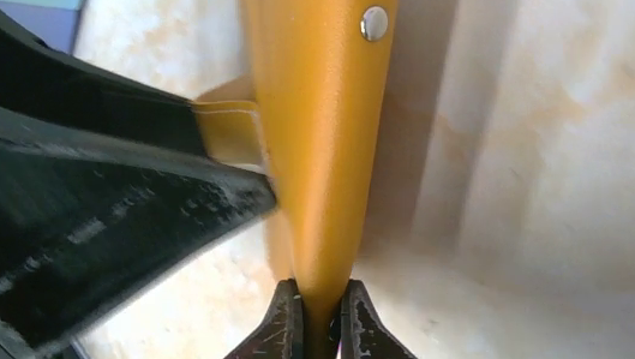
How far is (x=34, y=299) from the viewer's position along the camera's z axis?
5.62 inches

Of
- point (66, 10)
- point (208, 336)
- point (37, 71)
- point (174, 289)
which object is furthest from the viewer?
point (66, 10)

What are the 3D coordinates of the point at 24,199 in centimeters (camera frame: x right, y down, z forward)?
(-7.6, 0.6, 13.9)

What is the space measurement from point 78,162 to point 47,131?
0.035 ft

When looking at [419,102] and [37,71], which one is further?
[37,71]

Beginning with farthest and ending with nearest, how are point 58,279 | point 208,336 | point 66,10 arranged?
1. point 66,10
2. point 208,336
3. point 58,279

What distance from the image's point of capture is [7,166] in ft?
0.445

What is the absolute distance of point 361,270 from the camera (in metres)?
0.172

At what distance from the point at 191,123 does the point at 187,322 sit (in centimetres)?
13.5

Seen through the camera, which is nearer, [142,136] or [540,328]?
[540,328]

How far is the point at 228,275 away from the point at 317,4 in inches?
6.43

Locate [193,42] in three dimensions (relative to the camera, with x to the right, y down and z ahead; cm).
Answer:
(-5.8, -6.4, 25.3)

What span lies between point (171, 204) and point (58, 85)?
70mm

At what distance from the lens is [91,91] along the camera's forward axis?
0.188 m

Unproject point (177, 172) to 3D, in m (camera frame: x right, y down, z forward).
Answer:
(-0.038, -0.002, 0.146)

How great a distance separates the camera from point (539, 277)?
12.3cm

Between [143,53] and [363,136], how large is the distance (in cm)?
22.2

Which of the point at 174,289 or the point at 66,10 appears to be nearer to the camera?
the point at 174,289

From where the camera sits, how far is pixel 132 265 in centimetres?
15.1

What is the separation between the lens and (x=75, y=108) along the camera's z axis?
0.187 m

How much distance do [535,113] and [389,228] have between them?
0.058 m

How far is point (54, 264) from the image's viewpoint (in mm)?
144

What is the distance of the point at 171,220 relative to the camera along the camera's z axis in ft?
0.497
